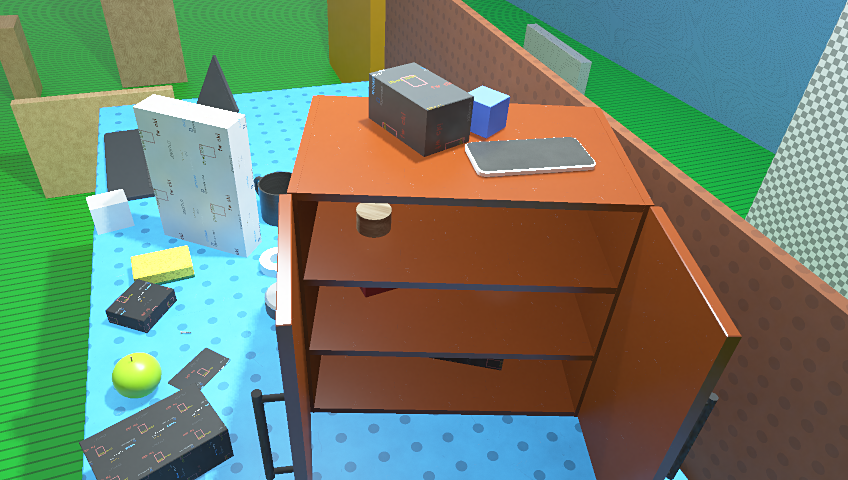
<question>What's the z-distance of the box at [141, 306] from the camera?</question>
<answer>approx. 105.4 cm</answer>
<question>depth from camera for the block at [110, 211]</question>
<answer>approx. 123.0 cm</answer>
<question>Give me the depth of point [604, 345].</question>
<answer>approx. 85.3 cm</answer>
<question>Is the phone at [528, 156] nearer to the point the photo was taken from than point [270, 294]? Answer yes or no.</question>
<answer>yes</answer>
